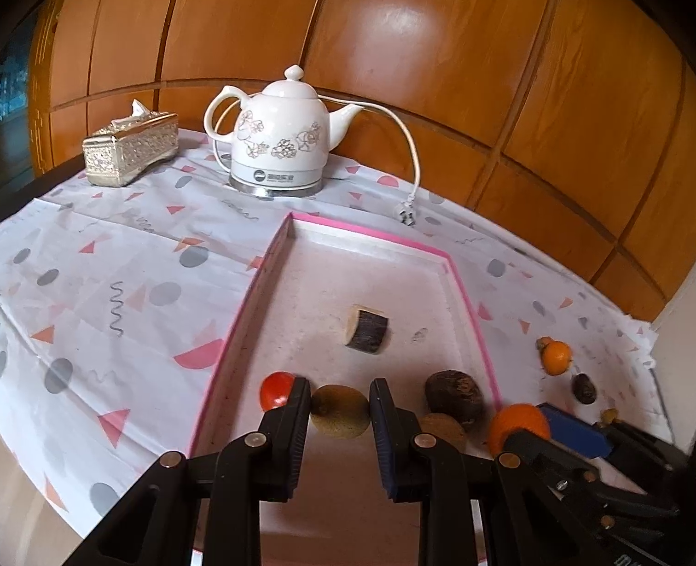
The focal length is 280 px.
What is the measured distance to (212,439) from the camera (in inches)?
5.06

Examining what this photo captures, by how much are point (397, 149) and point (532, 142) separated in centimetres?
26.4

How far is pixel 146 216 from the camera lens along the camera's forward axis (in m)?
0.29

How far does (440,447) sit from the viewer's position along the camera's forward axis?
7.1 cm

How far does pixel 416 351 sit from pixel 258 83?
1.841 feet

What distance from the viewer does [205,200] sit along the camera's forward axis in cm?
32.9

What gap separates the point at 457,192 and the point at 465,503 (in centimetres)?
53.9

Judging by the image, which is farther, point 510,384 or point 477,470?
point 510,384

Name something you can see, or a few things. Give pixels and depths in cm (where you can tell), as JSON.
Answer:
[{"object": "tomato", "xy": [276, 389], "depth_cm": 14.5}, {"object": "dark round fruit", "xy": [454, 395], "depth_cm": 16.8}, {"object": "pink tray", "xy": [267, 271]}, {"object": "kiwi", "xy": [339, 411], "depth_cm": 11.2}, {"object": "cut chunk", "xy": [366, 333], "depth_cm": 19.2}]

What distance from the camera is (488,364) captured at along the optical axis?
0.20m

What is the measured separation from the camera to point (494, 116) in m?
0.39

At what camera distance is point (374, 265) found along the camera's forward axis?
305 millimetres

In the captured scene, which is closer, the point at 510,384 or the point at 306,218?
the point at 510,384

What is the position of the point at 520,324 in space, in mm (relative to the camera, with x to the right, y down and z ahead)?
(228, 49, 320)

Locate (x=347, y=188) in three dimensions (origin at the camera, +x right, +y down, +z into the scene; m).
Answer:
(0.000, -0.160, 0.462)

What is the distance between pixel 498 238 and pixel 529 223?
88 mm

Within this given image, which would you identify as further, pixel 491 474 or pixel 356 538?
pixel 356 538

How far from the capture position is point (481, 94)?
0.38m
